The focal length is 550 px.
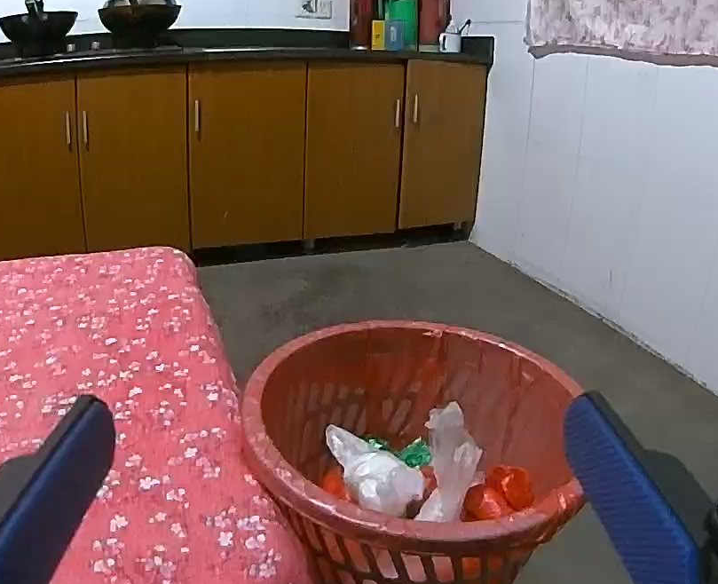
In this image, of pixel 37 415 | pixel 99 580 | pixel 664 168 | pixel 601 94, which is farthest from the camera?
pixel 601 94

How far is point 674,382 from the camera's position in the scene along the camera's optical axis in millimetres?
1295

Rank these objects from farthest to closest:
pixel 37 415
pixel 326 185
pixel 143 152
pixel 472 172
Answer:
pixel 472 172 → pixel 326 185 → pixel 143 152 → pixel 37 415

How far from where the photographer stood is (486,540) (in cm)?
28.2

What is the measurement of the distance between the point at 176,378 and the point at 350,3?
2265 mm

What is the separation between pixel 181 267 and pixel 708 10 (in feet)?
4.452

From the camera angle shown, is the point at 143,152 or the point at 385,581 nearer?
the point at 385,581

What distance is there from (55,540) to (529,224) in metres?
1.984

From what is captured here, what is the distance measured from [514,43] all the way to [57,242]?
1794mm

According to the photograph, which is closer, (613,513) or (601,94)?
(613,513)

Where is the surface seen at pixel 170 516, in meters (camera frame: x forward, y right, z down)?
(0.283, -0.107, 0.131)

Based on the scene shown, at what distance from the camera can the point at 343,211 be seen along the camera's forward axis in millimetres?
2021

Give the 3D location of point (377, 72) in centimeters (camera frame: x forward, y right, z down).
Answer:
(184.9, 7.1, -78.6)

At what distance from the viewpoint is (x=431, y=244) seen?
224.9 centimetres

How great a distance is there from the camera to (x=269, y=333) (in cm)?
152.2

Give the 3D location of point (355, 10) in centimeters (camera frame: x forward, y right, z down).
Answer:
(215.3, -0.9, -122.2)

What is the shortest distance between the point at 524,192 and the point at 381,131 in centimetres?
57.4

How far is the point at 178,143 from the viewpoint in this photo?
1693 mm

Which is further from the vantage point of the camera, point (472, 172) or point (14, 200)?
point (472, 172)

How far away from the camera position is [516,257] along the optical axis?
202.8 centimetres

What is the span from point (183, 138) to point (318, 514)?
5.349 feet

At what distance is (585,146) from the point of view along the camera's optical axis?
62.73 inches

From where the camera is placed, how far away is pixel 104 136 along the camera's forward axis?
5.201ft
